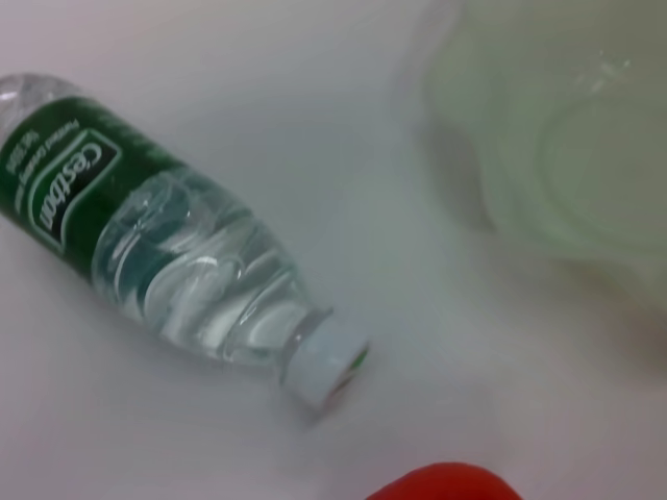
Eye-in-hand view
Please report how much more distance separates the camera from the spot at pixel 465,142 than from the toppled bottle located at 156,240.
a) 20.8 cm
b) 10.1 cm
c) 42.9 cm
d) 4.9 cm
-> b) 10.1 cm
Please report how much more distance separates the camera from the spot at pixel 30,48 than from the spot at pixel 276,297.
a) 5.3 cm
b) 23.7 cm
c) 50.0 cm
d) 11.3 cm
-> d) 11.3 cm
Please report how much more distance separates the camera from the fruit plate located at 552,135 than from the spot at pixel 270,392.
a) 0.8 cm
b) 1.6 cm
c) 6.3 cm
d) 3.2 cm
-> c) 6.3 cm
